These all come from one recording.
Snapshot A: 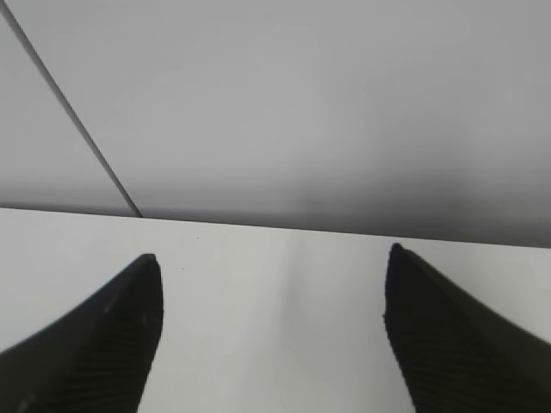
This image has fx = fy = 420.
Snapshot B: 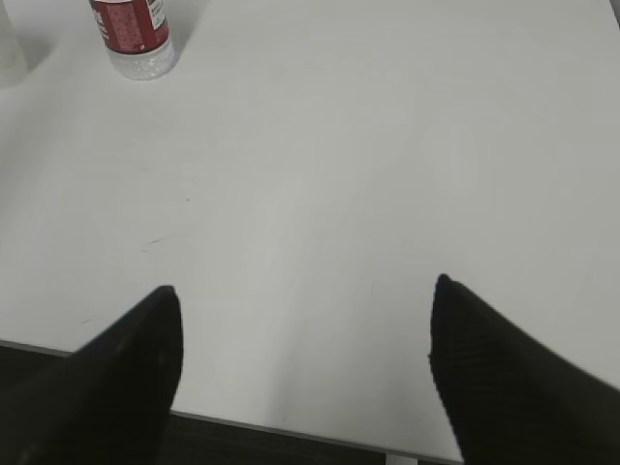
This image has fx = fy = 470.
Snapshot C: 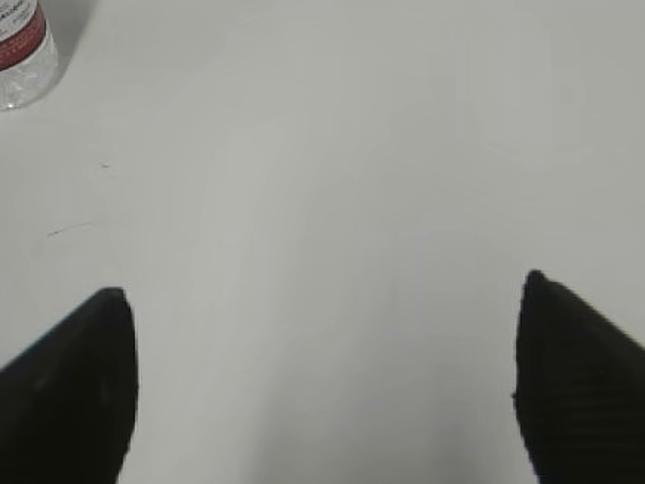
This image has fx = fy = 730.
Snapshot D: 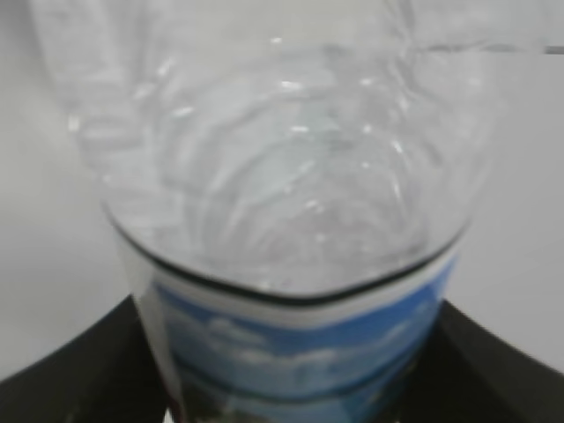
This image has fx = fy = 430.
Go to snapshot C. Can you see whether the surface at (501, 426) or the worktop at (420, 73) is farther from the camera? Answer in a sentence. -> It would be the worktop at (420, 73).
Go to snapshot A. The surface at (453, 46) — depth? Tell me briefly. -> Around 20.1 cm.
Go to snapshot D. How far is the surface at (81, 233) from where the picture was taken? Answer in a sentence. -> It's roughly 20.8 cm from the lens.
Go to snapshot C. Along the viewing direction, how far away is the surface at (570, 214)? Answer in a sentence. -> It's 40.2 cm away.
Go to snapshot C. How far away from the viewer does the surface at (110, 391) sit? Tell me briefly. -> Somewhere near 10.8 cm.
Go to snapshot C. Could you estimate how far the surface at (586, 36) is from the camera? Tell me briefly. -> Approximately 47.5 cm.
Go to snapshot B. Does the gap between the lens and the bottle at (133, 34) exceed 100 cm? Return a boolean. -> False
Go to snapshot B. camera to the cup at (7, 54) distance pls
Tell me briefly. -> About 46.3 cm from the camera.
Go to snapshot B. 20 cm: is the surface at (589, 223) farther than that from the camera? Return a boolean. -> True
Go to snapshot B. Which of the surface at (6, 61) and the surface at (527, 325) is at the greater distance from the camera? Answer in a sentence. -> The surface at (6, 61) is farther.
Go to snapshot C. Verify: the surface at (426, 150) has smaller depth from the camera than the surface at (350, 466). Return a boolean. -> False
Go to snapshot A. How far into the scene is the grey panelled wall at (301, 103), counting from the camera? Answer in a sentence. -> It's roughly 23.8 cm from the lens.
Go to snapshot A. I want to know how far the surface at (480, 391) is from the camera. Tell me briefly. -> 7.1 cm or so.
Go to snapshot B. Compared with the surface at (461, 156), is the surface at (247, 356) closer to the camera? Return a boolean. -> True
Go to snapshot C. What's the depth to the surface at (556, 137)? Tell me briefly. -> About 42.9 cm.
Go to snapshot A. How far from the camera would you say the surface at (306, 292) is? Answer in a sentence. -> The depth is 25.8 cm.
